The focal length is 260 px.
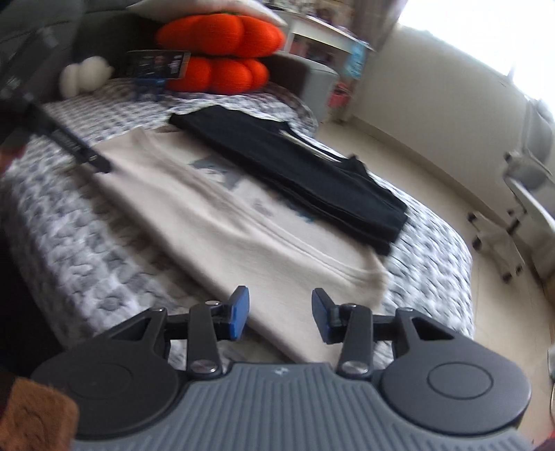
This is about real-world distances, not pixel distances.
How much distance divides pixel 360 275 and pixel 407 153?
2037mm

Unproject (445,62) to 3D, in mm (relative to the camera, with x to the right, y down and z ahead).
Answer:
(1277, -1284, 1345)

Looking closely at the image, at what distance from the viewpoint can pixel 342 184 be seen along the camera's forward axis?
35.7 cm

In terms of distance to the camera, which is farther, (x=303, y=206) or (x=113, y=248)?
(x=303, y=206)

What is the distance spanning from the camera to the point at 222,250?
225mm

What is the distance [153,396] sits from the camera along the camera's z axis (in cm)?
4.2

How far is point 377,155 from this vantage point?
1.71 metres

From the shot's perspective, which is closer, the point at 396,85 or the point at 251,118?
the point at 251,118

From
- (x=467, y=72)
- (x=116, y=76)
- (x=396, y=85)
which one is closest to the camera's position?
(x=116, y=76)

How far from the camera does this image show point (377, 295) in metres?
0.21

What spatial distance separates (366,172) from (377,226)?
14.4 cm

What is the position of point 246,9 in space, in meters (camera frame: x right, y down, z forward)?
(-0.094, -0.635, 0.535)

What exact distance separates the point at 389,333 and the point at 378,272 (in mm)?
157

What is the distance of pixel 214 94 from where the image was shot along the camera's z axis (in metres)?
0.57

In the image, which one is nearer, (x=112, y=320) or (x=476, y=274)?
(x=112, y=320)

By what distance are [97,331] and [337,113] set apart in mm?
2214

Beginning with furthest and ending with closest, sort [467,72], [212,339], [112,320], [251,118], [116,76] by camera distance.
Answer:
[467,72], [116,76], [251,118], [112,320], [212,339]

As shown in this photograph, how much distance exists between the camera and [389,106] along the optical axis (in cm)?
180.8

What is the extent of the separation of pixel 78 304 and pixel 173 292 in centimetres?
8.7

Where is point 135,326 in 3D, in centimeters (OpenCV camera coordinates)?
(-4.8, 3.2, 7.2)

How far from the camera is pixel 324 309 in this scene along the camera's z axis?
10.2 cm

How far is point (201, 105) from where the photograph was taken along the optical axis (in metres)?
0.47

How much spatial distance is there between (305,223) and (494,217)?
2.15 m
